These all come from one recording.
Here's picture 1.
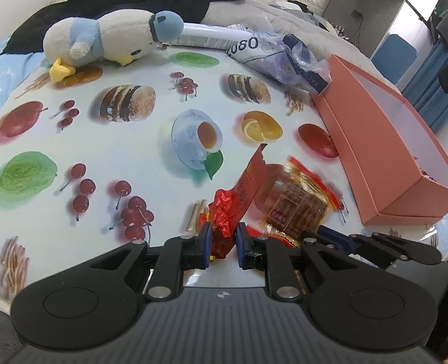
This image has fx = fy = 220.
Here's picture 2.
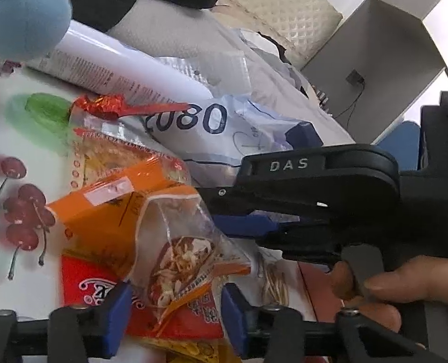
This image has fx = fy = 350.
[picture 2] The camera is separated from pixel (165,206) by 17 cm.
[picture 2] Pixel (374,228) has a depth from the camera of 16 cm.
